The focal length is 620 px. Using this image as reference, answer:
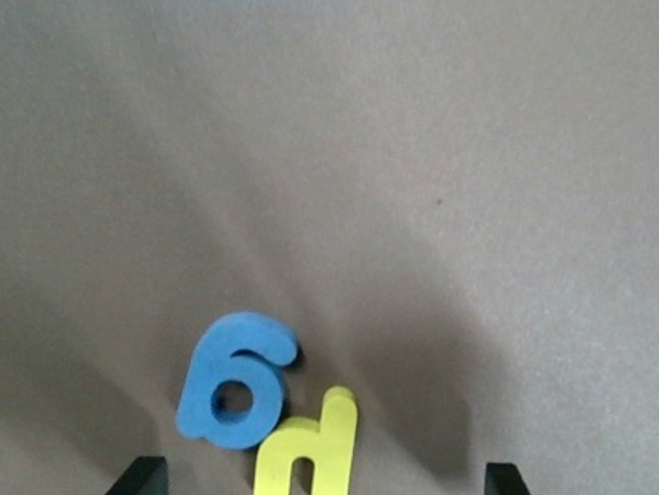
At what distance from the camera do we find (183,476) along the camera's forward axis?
15.7cm

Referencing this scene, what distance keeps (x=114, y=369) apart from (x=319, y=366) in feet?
0.16

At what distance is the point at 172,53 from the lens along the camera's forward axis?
14.1 cm

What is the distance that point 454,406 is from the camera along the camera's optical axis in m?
0.15

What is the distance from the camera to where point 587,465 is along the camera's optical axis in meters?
0.15

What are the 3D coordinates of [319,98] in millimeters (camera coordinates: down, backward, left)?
(-34, -142, 2)

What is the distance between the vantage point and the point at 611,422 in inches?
6.02

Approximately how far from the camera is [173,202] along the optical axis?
0.15 metres

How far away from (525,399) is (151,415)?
9.3 centimetres

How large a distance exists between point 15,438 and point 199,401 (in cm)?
5.0

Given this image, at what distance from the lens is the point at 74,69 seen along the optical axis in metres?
0.14

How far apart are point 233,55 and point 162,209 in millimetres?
39

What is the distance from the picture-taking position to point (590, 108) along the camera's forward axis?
141 millimetres

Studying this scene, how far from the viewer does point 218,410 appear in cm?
15.1

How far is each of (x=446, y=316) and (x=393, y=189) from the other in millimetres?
33

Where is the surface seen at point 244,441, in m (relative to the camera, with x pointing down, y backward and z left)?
(0.046, -0.146, 0.020)

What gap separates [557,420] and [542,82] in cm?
8.3

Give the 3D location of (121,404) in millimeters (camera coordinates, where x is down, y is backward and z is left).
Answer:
(39, -154, 51)
